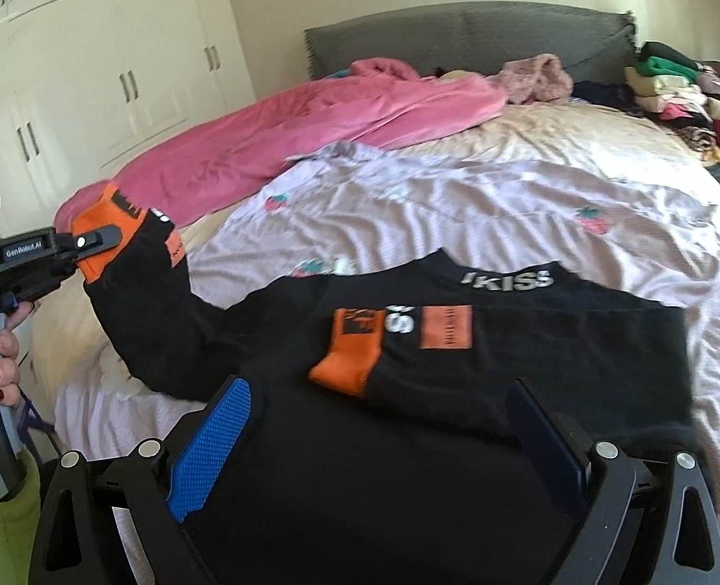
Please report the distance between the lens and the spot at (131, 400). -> 28.4 cm
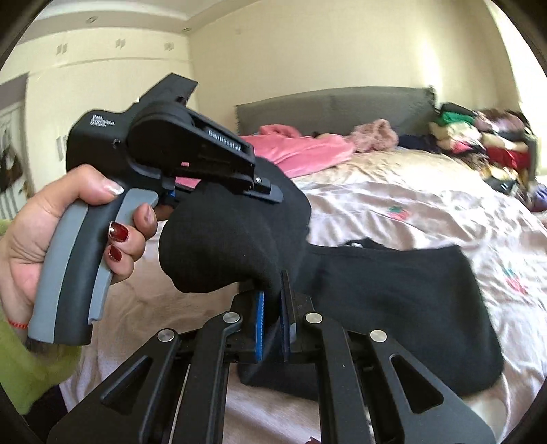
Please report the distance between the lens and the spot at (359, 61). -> 153.6 cm
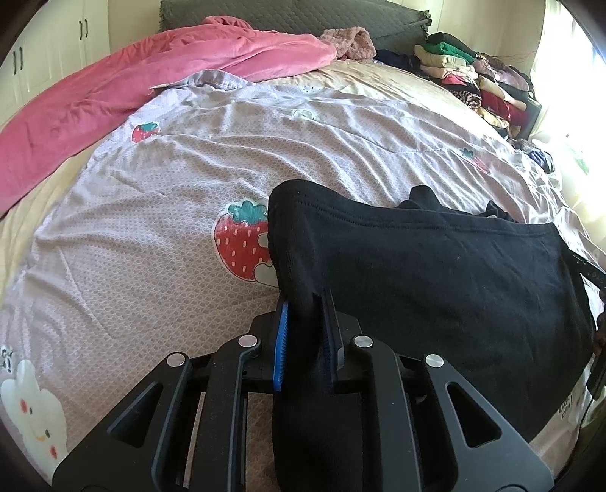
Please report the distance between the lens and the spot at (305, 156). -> 22.8 cm
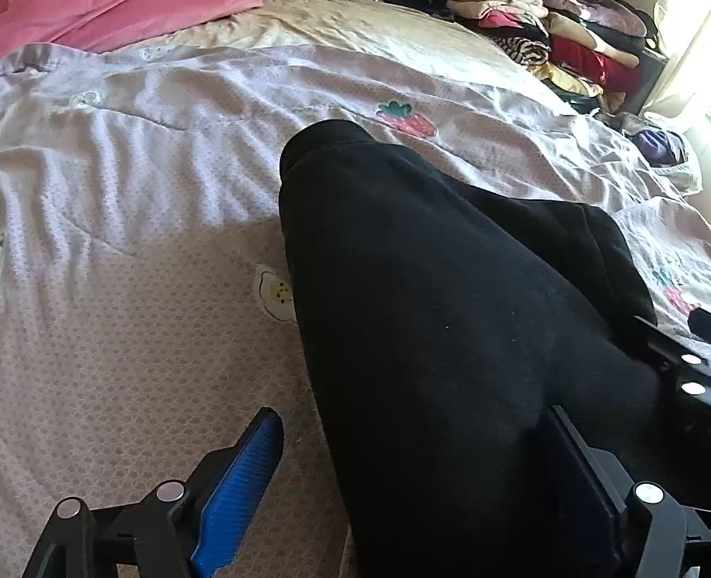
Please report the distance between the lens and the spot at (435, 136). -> 31.9 cm
